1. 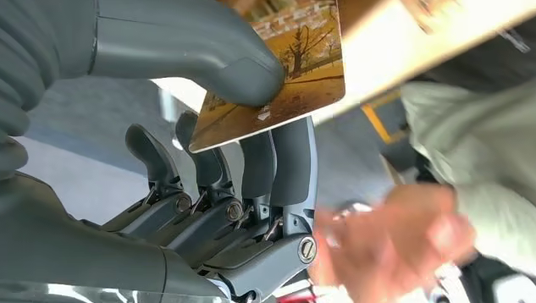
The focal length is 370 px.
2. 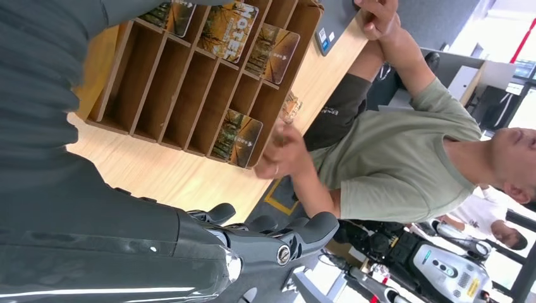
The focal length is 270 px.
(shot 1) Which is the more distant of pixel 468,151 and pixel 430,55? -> pixel 468,151
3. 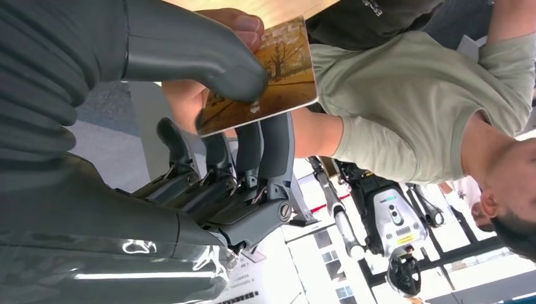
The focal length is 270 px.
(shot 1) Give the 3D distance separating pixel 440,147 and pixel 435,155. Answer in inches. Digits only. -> 1.0
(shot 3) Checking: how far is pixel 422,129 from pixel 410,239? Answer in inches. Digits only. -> 51.1
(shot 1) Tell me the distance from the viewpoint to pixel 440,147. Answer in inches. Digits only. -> 31.4
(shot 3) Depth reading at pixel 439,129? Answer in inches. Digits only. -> 25.3
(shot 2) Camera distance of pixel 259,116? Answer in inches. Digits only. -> 12.9
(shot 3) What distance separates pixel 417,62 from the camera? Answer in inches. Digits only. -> 26.3
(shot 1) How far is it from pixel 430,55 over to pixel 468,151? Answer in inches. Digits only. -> 13.9
